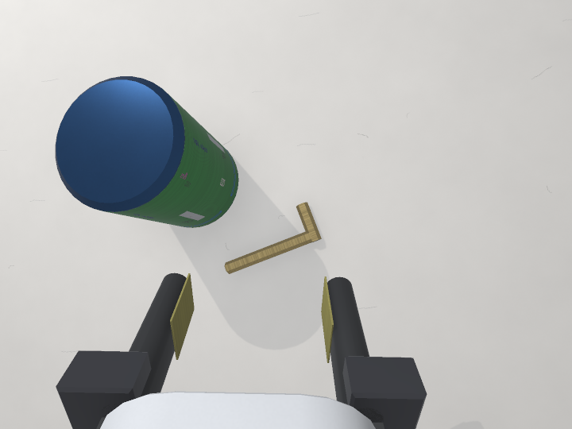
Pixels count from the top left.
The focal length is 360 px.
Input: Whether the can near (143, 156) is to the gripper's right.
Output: No
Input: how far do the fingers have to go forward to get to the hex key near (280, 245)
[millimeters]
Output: 98 millimeters
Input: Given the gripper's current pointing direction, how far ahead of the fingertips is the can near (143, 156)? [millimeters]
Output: 45 millimeters
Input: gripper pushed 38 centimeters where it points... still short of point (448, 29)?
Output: No
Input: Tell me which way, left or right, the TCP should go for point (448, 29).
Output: Right
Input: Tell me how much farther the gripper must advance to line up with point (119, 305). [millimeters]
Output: 93 millimeters
